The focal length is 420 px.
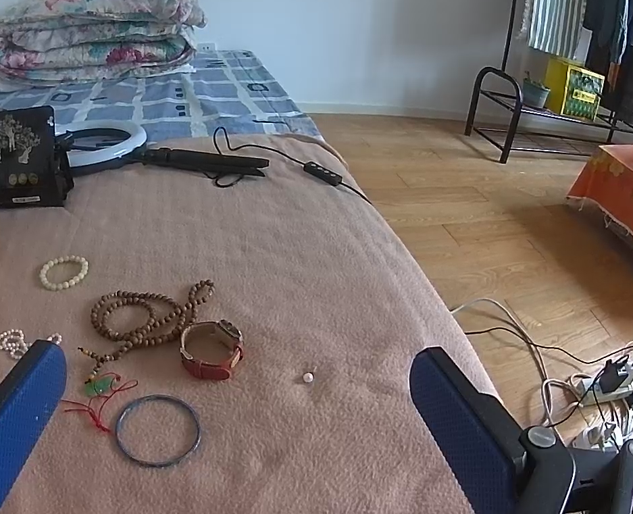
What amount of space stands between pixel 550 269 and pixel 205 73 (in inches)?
50.09

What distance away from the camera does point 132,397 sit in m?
0.320

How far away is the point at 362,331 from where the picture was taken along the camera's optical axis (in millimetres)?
428

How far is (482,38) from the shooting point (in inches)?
74.78

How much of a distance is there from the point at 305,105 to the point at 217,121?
1.130 metres

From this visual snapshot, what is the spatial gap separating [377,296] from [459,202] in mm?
1036

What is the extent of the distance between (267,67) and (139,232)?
146.5 centimetres

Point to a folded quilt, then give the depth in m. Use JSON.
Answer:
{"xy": [93, 26], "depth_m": 0.999}

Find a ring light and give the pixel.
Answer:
(103,148)

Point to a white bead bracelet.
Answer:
(64,273)

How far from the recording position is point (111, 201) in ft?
1.809

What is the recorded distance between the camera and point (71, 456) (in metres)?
0.261

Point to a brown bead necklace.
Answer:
(150, 318)

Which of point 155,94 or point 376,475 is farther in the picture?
point 155,94

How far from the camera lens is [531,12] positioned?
1471 millimetres

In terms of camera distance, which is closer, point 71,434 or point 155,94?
point 71,434

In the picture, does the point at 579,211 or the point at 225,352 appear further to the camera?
the point at 579,211

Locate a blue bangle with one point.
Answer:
(157,429)

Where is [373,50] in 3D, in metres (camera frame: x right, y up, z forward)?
(0.311, 0.970, 1.816)

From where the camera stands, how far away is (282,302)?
444 mm

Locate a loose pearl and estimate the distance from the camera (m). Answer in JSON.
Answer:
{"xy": [307, 377], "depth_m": 0.370}

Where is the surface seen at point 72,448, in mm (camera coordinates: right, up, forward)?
(-186, -161, 268)

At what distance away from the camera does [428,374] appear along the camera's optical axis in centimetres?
10.4
